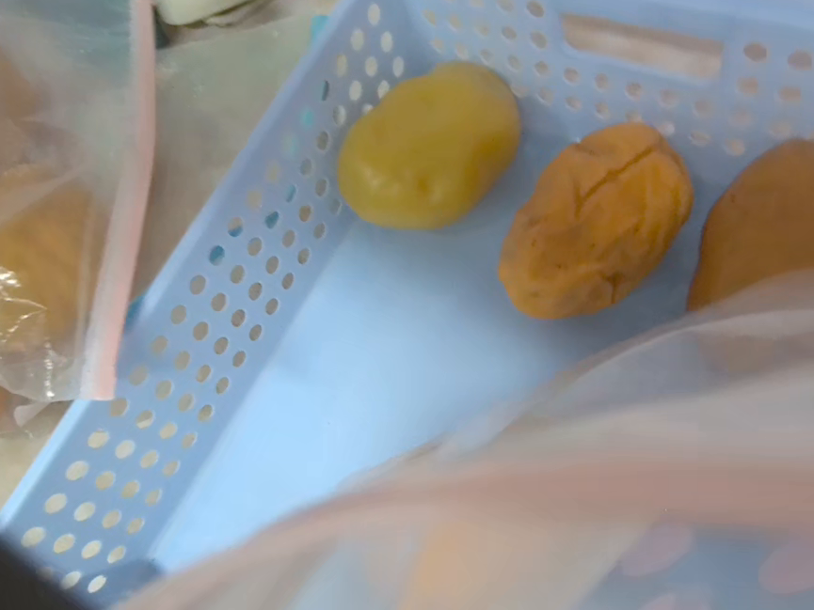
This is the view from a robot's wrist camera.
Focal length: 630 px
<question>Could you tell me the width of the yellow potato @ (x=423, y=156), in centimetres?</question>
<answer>About 6.2 centimetres, judging by the image.</answer>
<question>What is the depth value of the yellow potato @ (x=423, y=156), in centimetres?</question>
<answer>About 28.5 centimetres from the camera.</answer>
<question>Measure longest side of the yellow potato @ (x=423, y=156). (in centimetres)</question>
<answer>About 8.8 centimetres, I think.</answer>
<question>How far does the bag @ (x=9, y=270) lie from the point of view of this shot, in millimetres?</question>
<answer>Its depth is about 268 millimetres.</answer>
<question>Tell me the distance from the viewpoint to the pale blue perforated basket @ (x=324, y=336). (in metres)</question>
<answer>It's about 0.325 metres away.</answer>
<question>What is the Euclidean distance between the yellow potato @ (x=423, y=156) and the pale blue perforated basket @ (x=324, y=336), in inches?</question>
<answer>My estimate is 3.8 inches.</answer>
